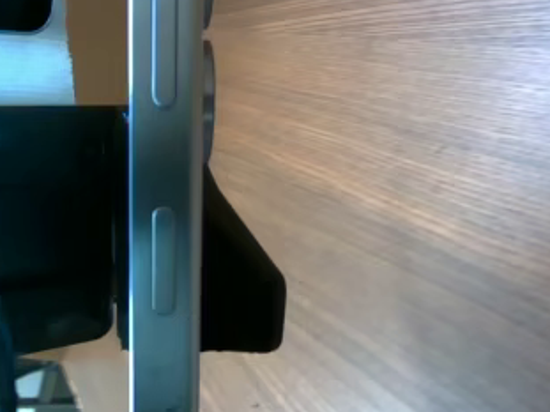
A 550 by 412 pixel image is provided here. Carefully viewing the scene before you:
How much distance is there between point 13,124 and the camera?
132mm

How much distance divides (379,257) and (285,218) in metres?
0.09

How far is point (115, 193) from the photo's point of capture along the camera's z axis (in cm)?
15.0

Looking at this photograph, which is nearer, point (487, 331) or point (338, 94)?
point (487, 331)

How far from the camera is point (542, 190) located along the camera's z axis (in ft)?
0.91

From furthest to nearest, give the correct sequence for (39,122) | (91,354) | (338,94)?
(91,354)
(338,94)
(39,122)

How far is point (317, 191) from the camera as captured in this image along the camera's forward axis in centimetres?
39.8

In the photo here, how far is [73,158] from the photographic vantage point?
143 mm

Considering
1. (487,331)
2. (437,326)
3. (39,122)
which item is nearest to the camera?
(39,122)

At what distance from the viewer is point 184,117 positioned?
67 millimetres

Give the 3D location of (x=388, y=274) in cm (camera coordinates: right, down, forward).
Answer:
(6.2, 3.9, 33.7)

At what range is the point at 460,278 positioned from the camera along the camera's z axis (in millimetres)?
301

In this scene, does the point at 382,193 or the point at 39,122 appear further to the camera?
the point at 382,193

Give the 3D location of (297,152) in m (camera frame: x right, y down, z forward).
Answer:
(0.014, -0.037, 0.421)

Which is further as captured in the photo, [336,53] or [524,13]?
[336,53]

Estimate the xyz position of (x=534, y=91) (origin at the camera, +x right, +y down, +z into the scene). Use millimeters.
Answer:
(115, -51, 288)

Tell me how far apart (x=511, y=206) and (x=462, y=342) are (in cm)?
6.8

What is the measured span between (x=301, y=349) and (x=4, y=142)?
290 mm

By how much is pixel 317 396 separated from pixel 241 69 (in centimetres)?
28.1

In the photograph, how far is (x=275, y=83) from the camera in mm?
458

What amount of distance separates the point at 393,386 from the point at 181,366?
27.7 cm

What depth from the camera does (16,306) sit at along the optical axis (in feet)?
0.47

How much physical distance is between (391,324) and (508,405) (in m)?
0.07
